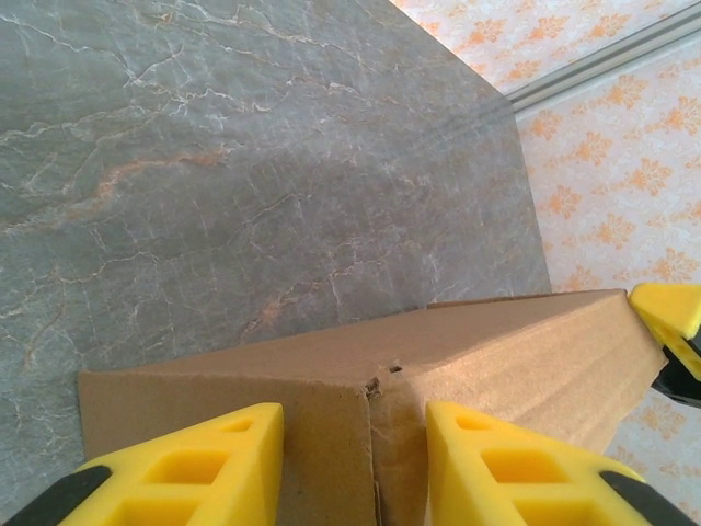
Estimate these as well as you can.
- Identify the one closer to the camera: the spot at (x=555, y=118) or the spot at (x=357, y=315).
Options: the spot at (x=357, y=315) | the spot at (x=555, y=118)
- the spot at (x=357, y=315)
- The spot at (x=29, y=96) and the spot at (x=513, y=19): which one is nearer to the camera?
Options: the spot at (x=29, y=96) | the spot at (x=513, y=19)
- the spot at (x=29, y=96)
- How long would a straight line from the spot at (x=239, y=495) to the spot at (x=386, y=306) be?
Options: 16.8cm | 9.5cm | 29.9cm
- 29.9cm
